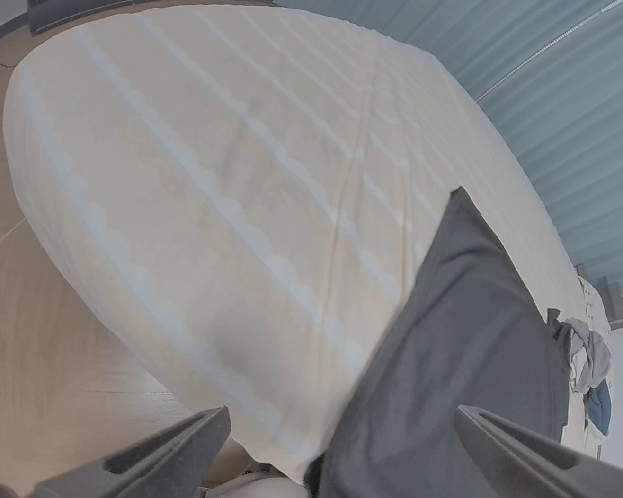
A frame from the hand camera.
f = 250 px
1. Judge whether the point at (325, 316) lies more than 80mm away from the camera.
Yes
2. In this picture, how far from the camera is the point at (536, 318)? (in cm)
34.3cm
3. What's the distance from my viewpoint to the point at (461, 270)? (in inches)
10.5in
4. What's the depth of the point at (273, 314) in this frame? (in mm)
154mm
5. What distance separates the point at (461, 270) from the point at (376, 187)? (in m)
0.145m
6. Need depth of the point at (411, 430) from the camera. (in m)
0.152m
